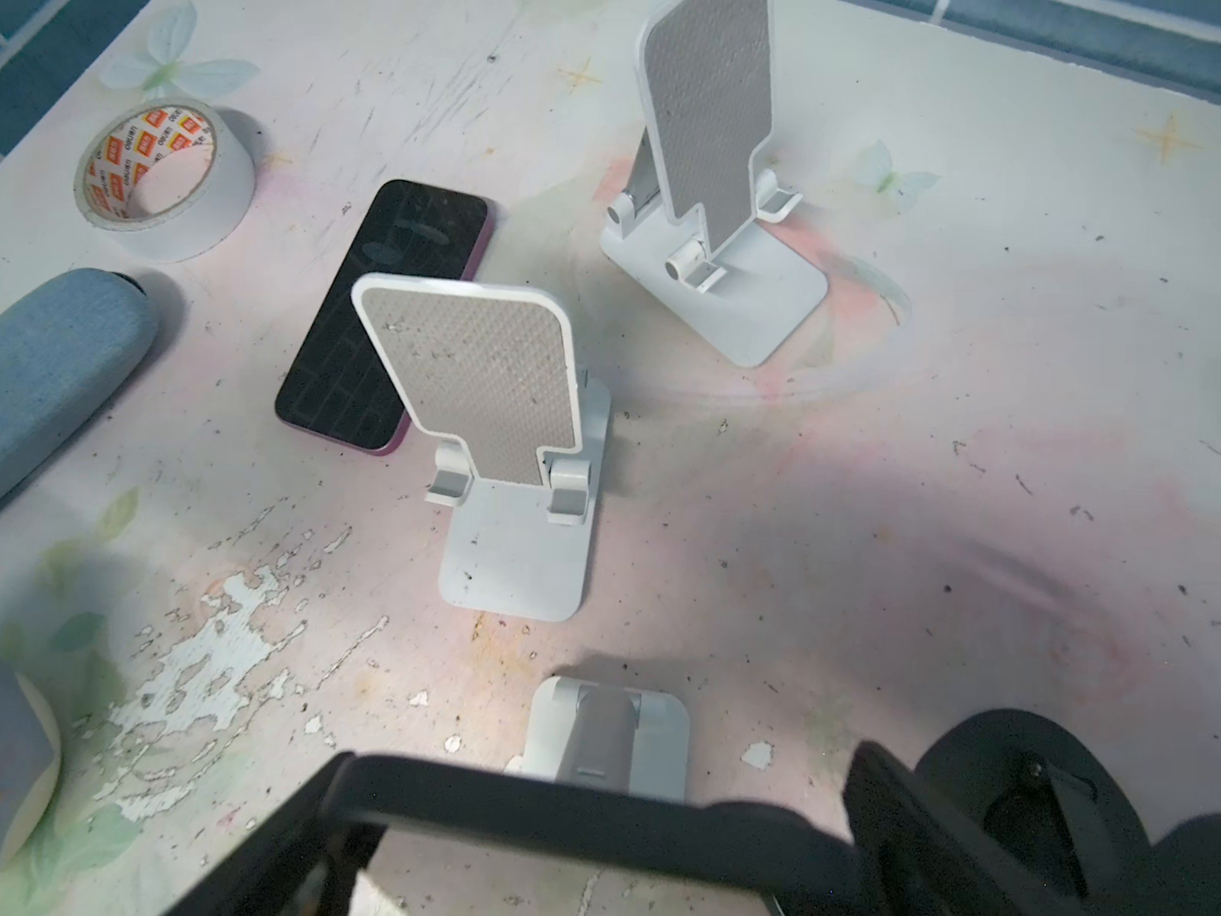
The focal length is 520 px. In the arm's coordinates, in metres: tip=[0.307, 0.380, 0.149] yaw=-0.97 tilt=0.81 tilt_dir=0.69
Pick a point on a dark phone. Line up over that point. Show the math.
Dark phone: pixel (426, 227)
Where the gripper would land: (593, 775)
Gap right in the picture ≈ -0.105 m
Gap up in the picture ≈ 0.239 m
Picture right, in the arm's axes = (cos(yaw), sin(yaw)) = (cos(-0.97), sin(-0.97)) = (0.565, -0.825)
Picture up, in the arm's axes = (-sin(yaw), cos(yaw)) = (0.825, 0.565)
Move = gap right × picture right + gap up × picture up = -0.105 × (0.565, -0.825) + 0.239 × (0.825, 0.565) = (0.138, 0.222) m
Target = tip + move = (0.307, 0.380) + (0.138, 0.222) = (0.445, 0.602) m
Length of the move = √(0.138² + 0.222²) = 0.261 m
Already lined up (within 0.02 m)? 0.261 ≥ 0.02, so no
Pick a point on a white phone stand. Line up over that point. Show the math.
White phone stand: pixel (472, 345)
Where the gripper would land: (593, 775)
Gap right in the picture ≈ -0.040 m
Gap up in the picture ≈ 0.105 m
Picture right, in the arm's axes = (cos(yaw), sin(yaw)) = (cos(-0.97), sin(-0.97)) = (0.565, -0.825)
Picture up, in the arm's axes = (-sin(yaw), cos(yaw)) = (0.825, 0.565)
Move = gap right × picture right + gap up × picture up = -0.040 × (0.565, -0.825) + 0.105 × (0.825, 0.565) = (0.064, 0.092) m
Target = tip + move = (0.307, 0.380) + (0.064, 0.092) = (0.371, 0.472) m
Length of the move = √(0.064² + 0.092²) = 0.112 m
Already lined up (within 0.02 m)? 0.112 ≥ 0.02, so no
